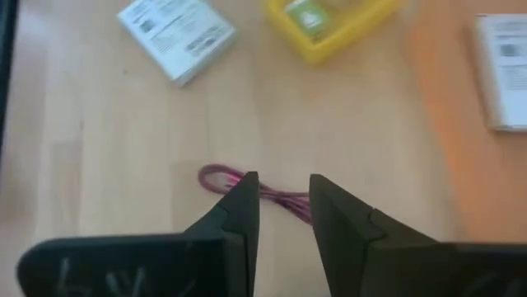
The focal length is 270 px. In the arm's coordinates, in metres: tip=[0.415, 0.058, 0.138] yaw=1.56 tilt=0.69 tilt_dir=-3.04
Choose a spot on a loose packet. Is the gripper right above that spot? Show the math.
Loose packet: pixel (175, 29)
Where the gripper would land: (287, 218)
Gap right in the picture ≈ -0.115 m
Gap up in the picture ≈ 0.196 m
Picture right, in the arm's axes = (cos(yaw), sin(yaw)) = (cos(1.56), sin(1.56)) = (0.011, 1.000)
Picture up, in the arm's axes = (-sin(yaw), cos(yaw)) = (-1.000, 0.011)
Move = gap right × picture right + gap up × picture up = -0.115 × (0.011, 1.000) + 0.196 × (-1.000, 0.011) = (-0.197, -0.113) m
Goal = tip + move = (0.415, 0.058) + (-0.197, -0.113) = (0.218, -0.055) m
Distance to move = √((-0.197)² + (-0.113)²) = 0.227 m
Lined up (within 0.02 m)? 0.227 ≥ 0.02, so no
